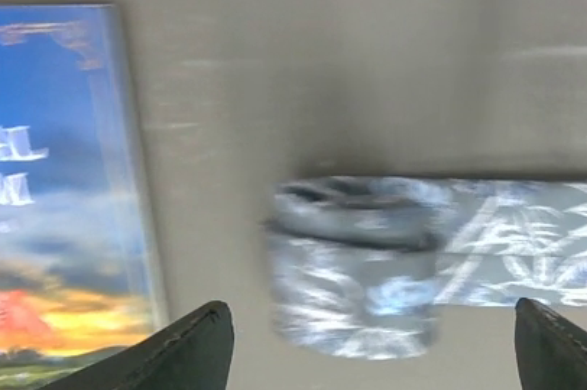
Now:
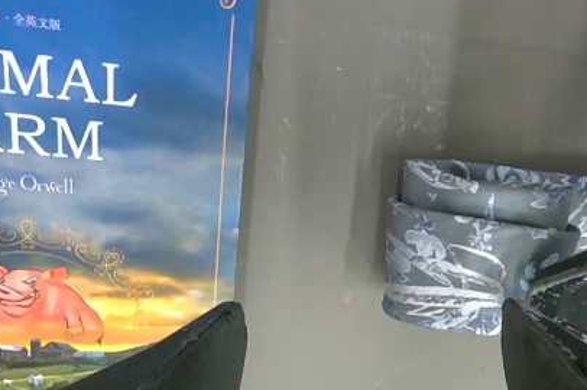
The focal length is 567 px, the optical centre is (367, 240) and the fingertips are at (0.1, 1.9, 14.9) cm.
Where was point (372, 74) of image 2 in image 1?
[241, 105]
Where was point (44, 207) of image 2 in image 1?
out of view
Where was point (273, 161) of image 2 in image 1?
[169, 192]
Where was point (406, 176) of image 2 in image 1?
[274, 199]
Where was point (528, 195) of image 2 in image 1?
[371, 216]
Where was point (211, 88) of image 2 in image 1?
[91, 137]
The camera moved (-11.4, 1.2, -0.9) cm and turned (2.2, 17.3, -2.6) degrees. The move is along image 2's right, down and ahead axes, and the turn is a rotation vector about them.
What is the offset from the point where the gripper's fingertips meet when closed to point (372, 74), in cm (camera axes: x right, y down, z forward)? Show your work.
Match in image 1: (241, 105)
Lens distortion: small
Corrected for the turn = (241, 105) rotated by (-2.2, -17.3, 2.6) degrees = (51, 103)
Parallax in x = 51 - 372 = -321 px
Pixels from centre = 51 - 367 = -316 px
Depth = (focal length * move right - pixels from centre * move ahead) / parallax = (567 * (-11.4) - (-316) * (-0.9)) / (-321) = (-6463.8 - 284.4) / (-321) = -6748.2 / (-321) = 21.0 cm
Right of the camera = (x - centre x) * depth / focal length = (372 - 367) * 21.0 / 567 = 0.2 cm
Down from the camera = (y - centre y) * depth / focal length = (74 - 240) * 21.0 / 567 = -6.1 cm
From the fingertips = (right, down, depth) - fingertips = (0.2, -6.1, 21.0) - (0.1, 1.9, 14.9) = (0.1, -8.0, 6.1) cm
Would closing now pinch that exact spot? no
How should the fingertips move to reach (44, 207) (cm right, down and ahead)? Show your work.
Match in image 1: out of view, so can't triangulate
Depth by eye ~ 19.0 cm
Right of the camera ~ -11.0 cm
Down from the camera ~ -1.1 cm
From the fingertips = (right, down, depth) - fingertips = (-11.0, -1.1, 19.0) - (0.1, 1.9, 14.9) = (-11.1, -3.0, 4.1) cm
Would closing now pinch that exact spot? no
